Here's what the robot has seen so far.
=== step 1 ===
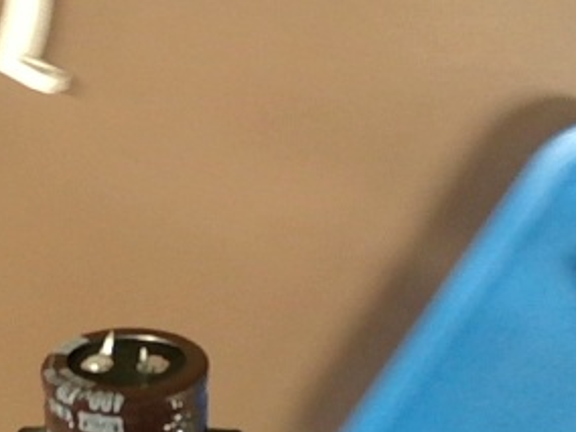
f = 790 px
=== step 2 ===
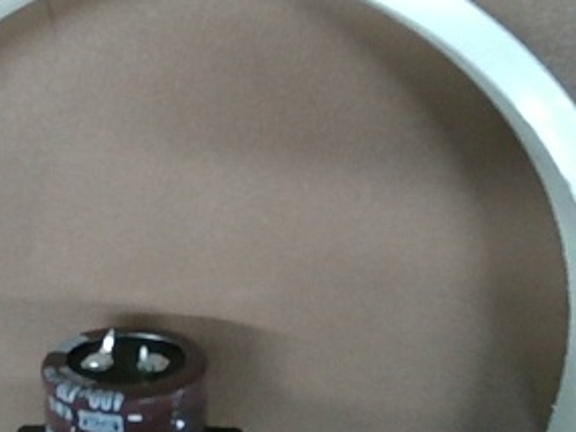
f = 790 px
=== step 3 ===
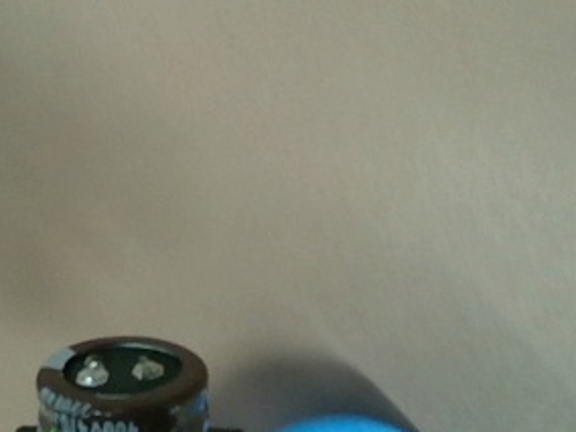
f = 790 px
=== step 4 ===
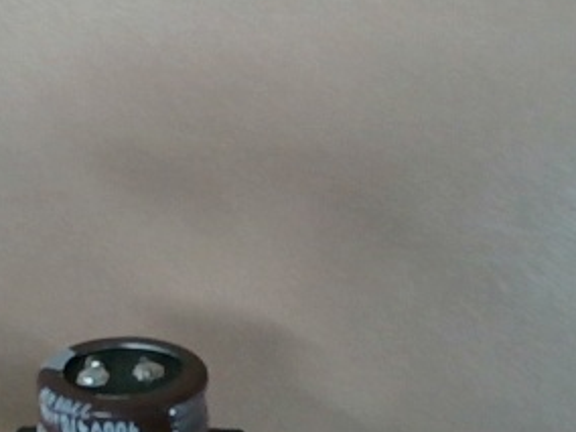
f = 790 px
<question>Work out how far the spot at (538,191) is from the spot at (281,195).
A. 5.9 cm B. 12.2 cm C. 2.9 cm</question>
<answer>A.</answer>
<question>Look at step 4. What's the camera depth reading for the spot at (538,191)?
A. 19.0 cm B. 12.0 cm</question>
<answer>A.</answer>
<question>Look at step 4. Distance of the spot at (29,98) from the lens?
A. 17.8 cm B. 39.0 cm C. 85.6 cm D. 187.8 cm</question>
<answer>A.</answer>
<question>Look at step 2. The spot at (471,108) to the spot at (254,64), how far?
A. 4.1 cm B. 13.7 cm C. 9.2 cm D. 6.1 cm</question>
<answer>A.</answer>
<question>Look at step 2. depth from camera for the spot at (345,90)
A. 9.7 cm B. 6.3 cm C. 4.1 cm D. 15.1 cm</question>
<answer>D.</answer>
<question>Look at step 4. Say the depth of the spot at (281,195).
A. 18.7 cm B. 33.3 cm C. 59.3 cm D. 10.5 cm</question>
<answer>A.</answer>
